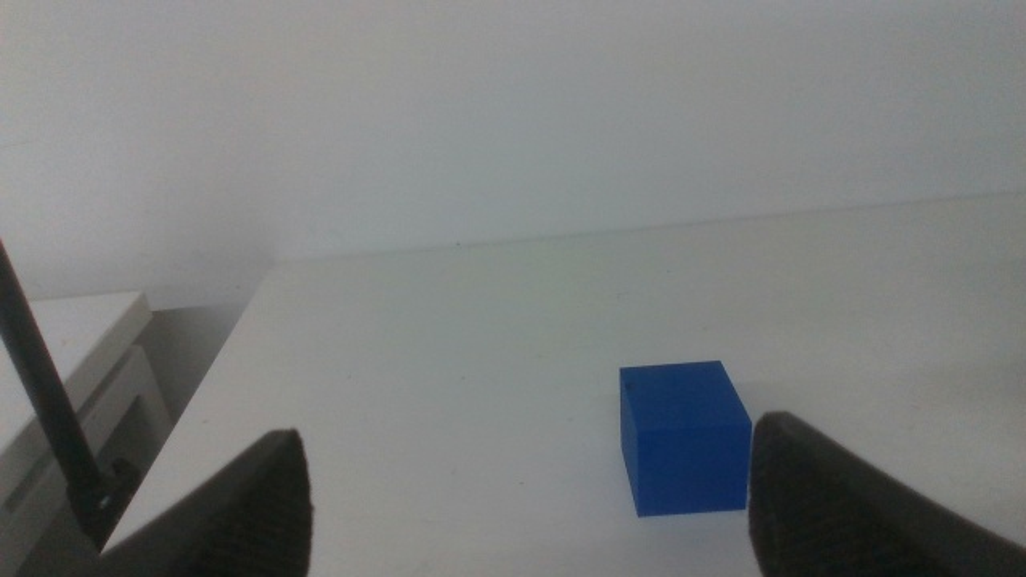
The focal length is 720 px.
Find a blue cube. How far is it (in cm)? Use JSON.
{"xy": [685, 423], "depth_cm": 32.6}
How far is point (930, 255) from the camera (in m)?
0.561
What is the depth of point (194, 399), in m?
0.482
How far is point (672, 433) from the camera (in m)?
0.325
